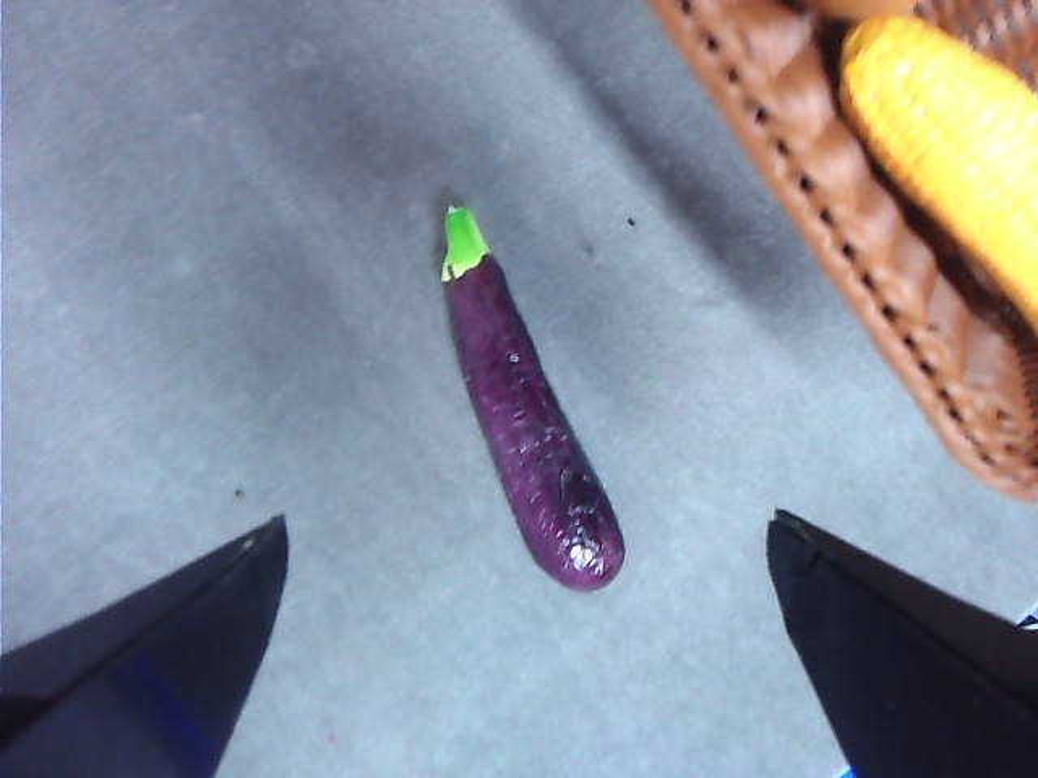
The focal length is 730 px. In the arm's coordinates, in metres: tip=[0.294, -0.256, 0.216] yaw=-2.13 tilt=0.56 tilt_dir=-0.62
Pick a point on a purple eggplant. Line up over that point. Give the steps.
Purple eggplant: at (532, 425)
Going straight down, the gripper lands at: (514, 539)
Gap right in the image ≈ 0.007 m
Gap up in the image ≈ 0.047 m
Image right, in the arm's axes = (cos(yaw), sin(yaw)) = (cos(-2.13), sin(-2.13)) = (-0.531, -0.848)
Image up, in the arm's axes = (-sin(yaw), cos(yaw)) = (0.848, -0.531)
Move = gap right × image right + gap up × image up = 0.007 × (-0.531, -0.848) + 0.047 × (0.848, -0.531) = (0.036, -0.031) m
New position = tip + move = (0.294, -0.256) + (0.036, -0.031) = (0.330, -0.287) m
Length of the move = √(0.036² + (-0.031)²) = 0.048 m
Lined up before the move (within 0.02 m)? 0.048 ≥ 0.02, so no
